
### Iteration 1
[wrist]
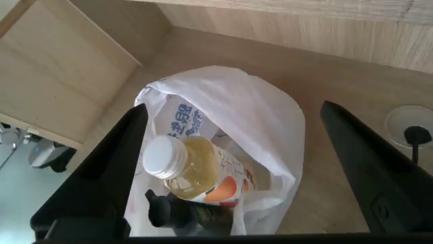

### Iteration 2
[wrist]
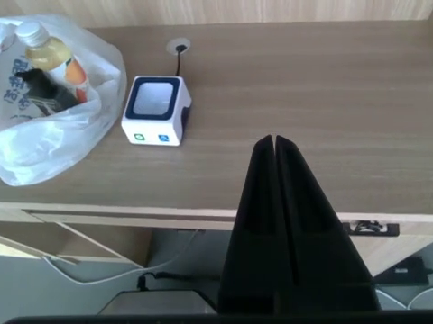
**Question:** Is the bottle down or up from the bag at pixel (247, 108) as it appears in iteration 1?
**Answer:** Down

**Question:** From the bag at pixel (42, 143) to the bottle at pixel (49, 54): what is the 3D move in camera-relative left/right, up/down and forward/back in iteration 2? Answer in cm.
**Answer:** Right by 0.8 cm, up by 14.3 cm and forward by 0.5 cm

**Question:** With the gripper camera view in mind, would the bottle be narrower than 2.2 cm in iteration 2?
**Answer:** No

